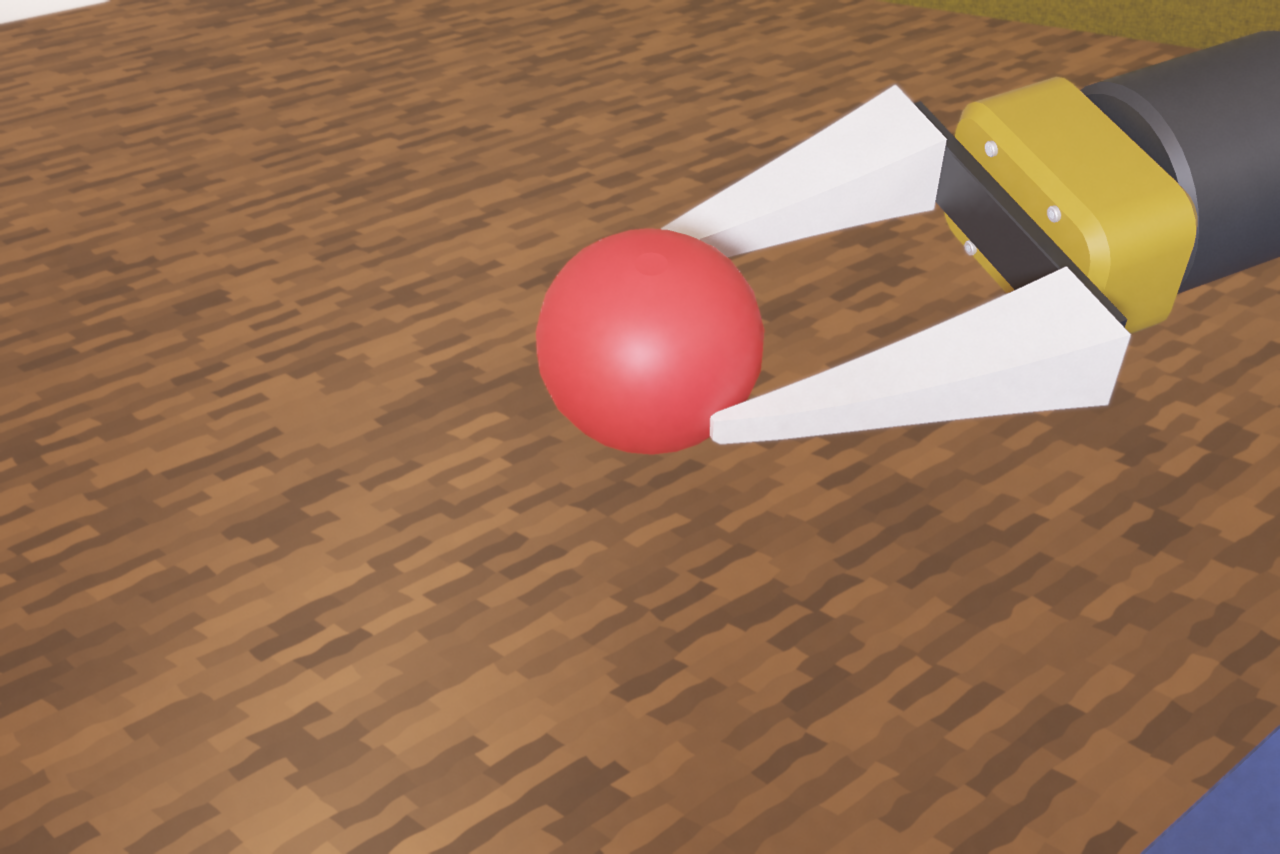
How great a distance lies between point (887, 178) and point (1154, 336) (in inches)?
74.08

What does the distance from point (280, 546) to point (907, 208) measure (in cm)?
143.7

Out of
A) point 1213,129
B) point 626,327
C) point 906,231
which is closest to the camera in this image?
point 626,327

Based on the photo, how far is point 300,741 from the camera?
1.57 metres

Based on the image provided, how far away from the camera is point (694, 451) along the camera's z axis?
6.712 ft

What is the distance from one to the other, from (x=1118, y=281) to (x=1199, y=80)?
0.07 m

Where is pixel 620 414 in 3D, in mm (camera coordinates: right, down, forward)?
(-5, -3, 458)

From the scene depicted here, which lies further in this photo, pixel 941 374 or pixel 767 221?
pixel 767 221

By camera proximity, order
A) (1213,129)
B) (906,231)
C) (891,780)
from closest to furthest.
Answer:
(1213,129)
(891,780)
(906,231)

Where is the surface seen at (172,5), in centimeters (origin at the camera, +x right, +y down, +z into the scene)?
(-116.4, -105.0, 409.8)

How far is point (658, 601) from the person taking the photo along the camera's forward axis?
1.76 m

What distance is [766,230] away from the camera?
1.711 ft

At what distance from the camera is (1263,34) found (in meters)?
0.54

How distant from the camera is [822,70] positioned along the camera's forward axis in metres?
3.46

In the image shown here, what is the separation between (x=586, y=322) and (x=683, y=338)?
2.7cm

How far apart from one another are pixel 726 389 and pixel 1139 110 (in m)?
0.16

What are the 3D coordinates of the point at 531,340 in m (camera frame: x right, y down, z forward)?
(-0.154, -0.123, 2.340)

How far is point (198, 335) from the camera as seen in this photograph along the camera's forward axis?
7.820 feet

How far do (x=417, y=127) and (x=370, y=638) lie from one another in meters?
1.69

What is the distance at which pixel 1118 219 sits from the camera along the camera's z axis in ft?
1.59

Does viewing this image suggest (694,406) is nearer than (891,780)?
Yes

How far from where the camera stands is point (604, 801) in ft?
4.87
